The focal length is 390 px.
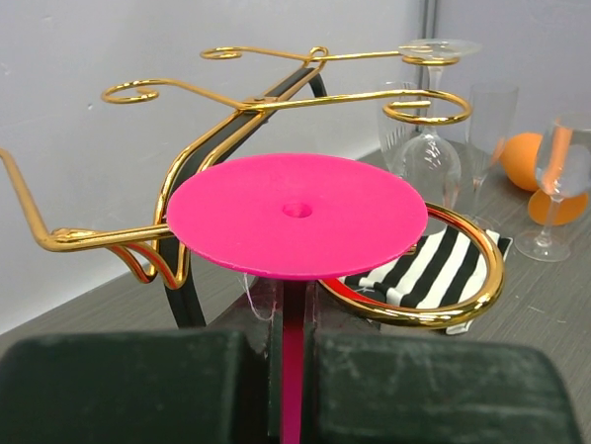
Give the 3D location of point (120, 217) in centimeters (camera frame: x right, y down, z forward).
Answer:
(-25.4, -0.7, 56.2)

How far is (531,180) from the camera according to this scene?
0.61 meters

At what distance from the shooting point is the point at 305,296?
0.10 meters

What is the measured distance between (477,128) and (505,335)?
0.821 ft

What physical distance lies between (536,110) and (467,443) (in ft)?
2.92

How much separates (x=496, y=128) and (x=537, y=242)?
178mm

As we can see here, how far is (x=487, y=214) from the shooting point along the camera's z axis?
2.003 ft

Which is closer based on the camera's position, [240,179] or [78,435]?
[78,435]

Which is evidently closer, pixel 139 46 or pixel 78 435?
pixel 78 435

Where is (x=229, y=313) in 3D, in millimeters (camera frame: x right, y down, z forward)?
(-15, 22, 92)

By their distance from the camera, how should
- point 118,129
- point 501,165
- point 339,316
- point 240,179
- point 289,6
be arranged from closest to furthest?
point 339,316, point 240,179, point 118,129, point 289,6, point 501,165

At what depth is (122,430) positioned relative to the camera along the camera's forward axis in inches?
1.17

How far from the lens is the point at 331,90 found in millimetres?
740

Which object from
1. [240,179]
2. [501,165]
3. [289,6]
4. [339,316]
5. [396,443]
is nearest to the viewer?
[396,443]

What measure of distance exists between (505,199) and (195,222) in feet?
2.15

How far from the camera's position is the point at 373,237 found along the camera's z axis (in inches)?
4.00

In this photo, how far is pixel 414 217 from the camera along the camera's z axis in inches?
4.27

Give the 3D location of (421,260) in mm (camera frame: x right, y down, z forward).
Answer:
(170, 52, 519)

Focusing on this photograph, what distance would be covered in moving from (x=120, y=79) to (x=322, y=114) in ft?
1.24

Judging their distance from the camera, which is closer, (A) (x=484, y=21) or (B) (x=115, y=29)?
(B) (x=115, y=29)

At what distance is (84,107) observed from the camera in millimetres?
483

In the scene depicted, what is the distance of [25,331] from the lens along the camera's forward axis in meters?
0.50

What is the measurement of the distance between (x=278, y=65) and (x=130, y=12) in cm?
24.2
